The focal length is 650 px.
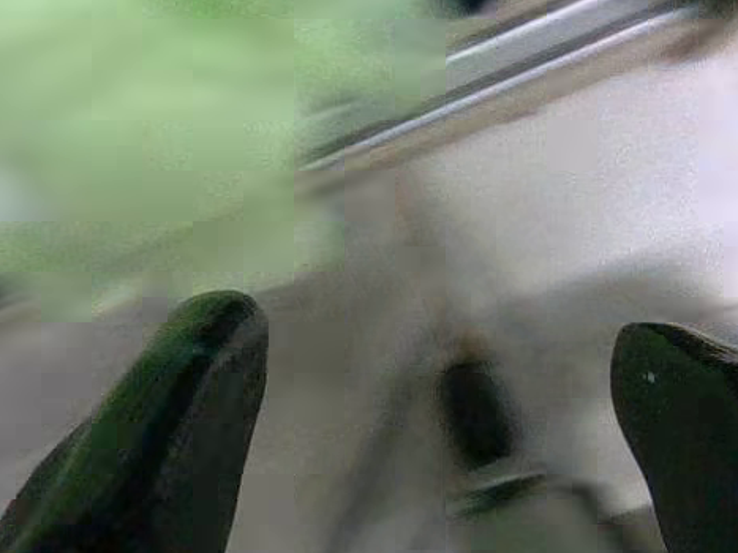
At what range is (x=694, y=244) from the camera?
23.86 inches

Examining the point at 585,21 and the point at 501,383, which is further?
the point at 501,383

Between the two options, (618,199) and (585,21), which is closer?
(585,21)

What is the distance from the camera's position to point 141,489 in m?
0.061

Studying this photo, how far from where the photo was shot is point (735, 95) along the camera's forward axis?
1.949 feet

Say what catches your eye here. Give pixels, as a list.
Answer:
- green garment (97, 94)

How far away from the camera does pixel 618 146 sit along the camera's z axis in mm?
611

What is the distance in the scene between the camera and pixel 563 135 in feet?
2.025

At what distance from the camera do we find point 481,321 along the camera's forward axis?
2.088ft

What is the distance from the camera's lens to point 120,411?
0.224 ft

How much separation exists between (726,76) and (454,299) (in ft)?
1.087

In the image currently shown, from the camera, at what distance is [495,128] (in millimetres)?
624

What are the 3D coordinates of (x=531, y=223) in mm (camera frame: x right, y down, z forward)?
(159, -51, 626)

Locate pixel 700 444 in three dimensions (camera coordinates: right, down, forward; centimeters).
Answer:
(4.0, 2.0, 7.5)

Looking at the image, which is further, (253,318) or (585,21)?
(585,21)

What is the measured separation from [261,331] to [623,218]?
582mm

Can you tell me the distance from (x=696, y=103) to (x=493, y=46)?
9.21 inches

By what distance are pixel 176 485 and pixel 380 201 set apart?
0.590 meters
